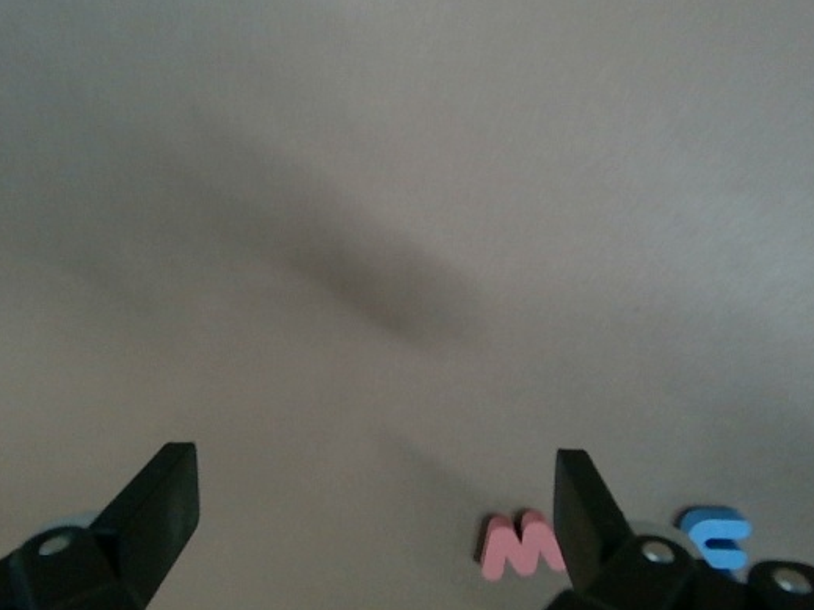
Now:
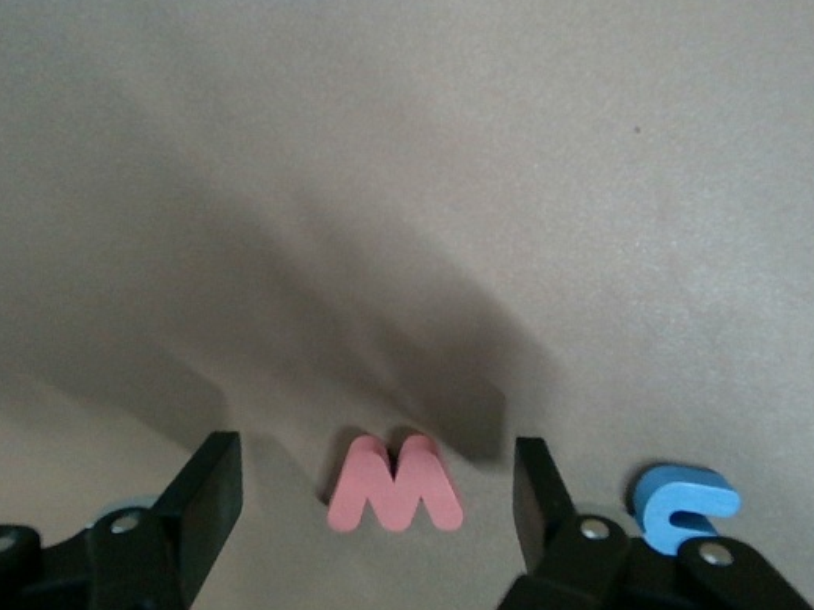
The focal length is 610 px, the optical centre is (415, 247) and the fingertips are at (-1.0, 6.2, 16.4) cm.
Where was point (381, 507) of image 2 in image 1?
[515, 561]
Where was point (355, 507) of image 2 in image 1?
[499, 563]
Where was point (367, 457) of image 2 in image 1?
[503, 529]
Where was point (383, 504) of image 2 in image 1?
[516, 559]
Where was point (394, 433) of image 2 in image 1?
[516, 513]
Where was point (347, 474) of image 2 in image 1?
[491, 541]
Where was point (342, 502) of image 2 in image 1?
[490, 560]
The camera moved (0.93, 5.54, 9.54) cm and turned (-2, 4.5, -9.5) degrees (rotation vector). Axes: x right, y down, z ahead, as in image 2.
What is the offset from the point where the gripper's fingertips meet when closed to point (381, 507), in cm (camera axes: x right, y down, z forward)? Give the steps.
Same point in image 1: (515, 561)
Lens distortion: small
Corrected for the turn = (515, 561) rotated by (2, -4.5, 9.5) degrees = (415, 541)
Shift in x = 415 - 381 = 34 px
Pixels from centre = 415 - 415 = 0 px
Depth = (focal length * move right - pixels from centre * move ahead) / shift = (610 * 0.93 - 0 * 9.54) / 34 = (567.3 - 0) / 34 = 567.3 / 34 = 16.7 cm
Right of the camera = (x - centre x) * depth / focal length = (381 - 415) * 16.7 / 610 = -0.9 cm
Down from the camera = (y - centre y) * depth / focal length = (507 - 247) * 16.7 / 610 = 7.1 cm
From the fingertips = (right, down, depth) - fingertips = (-0.9, 7.1, 16.7) - (-1.0, 6.2, 16.4) = (0.1, 0.9, 0.3) cm
If I closed now, would that point be between the fingertips? yes
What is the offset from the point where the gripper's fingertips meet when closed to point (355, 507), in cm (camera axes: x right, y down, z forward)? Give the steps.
Same point in image 1: (499, 563)
Lens distortion: small
Corrected for the turn = (499, 563) rotated by (2, -4.5, 9.5) degrees = (400, 541)
Shift in x = 400 - 355 = 45 px
Pixels from centre = 400 - 415 = -15 px
Depth = (focal length * move right - pixels from centre * move ahead) / shift = (610 * 0.93 - (-15) * 9.54) / 45 = (567.3 - (-143.1)) / 45 = 710.4 / 45 = 15.8 cm
Right of the camera = (x - centre x) * depth / focal length = (355 - 415) * 15.8 / 610 = -1.6 cm
Down from the camera = (y - centre y) * depth / focal length = (507 - 247) * 15.8 / 610 = 6.7 cm
From the fingertips = (right, down, depth) - fingertips = (-1.6, 6.7, 15.8) - (-1.0, 6.2, 16.4) = (-0.6, 0.5, -0.6) cm
If I closed now, would that point be between the fingertips? yes
